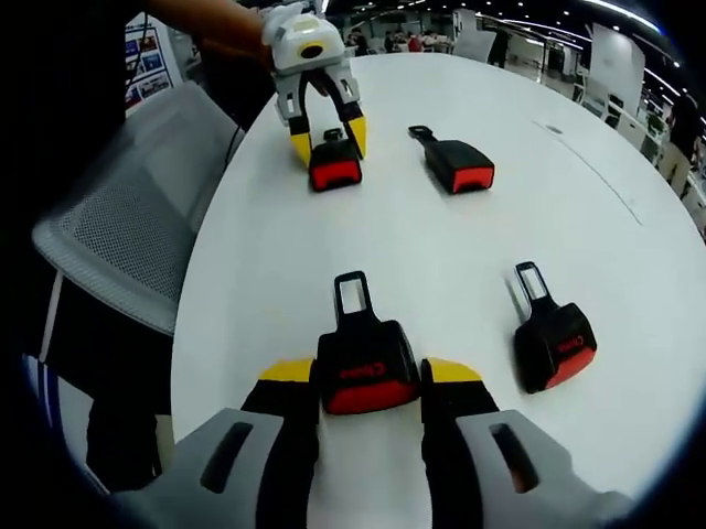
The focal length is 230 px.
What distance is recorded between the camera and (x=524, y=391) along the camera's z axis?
0.097 m

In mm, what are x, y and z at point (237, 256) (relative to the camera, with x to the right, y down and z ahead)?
(-112, -3, 193)

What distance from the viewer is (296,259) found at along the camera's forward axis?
18.1cm

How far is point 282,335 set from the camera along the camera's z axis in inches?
5.66

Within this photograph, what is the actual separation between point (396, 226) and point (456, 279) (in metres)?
0.065

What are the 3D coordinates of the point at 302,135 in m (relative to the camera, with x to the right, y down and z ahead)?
(-0.064, -0.138, 0.227)

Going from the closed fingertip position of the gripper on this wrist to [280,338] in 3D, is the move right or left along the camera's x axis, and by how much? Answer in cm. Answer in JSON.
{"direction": "left", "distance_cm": 5.7}

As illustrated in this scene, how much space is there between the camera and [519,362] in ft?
0.359

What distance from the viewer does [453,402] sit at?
0.216 feet

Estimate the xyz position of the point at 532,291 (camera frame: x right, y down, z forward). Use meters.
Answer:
(0.124, 0.023, 0.134)

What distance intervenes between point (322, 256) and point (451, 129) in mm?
275

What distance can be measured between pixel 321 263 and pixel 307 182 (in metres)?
0.117

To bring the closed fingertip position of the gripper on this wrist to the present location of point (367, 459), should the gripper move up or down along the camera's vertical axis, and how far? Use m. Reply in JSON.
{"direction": "down", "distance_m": 0.047}

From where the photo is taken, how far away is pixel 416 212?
0.193 m

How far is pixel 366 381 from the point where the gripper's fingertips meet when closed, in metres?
0.027

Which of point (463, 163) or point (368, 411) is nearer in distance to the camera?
point (368, 411)

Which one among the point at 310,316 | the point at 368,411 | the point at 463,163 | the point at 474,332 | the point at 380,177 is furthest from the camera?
the point at 380,177

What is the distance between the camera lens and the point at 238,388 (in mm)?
123

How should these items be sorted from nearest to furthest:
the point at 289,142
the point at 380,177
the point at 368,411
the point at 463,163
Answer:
the point at 368,411, the point at 463,163, the point at 380,177, the point at 289,142

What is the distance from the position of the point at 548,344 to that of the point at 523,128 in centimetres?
39.4

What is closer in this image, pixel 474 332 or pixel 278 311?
pixel 474 332

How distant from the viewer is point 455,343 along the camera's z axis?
12.6 centimetres

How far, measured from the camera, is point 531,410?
0.089m

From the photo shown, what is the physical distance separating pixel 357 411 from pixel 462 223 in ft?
0.521

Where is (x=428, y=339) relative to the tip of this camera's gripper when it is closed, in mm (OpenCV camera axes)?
(37, -14, 4)

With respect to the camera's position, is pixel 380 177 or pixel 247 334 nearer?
pixel 247 334

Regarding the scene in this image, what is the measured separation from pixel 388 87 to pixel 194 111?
0.460m
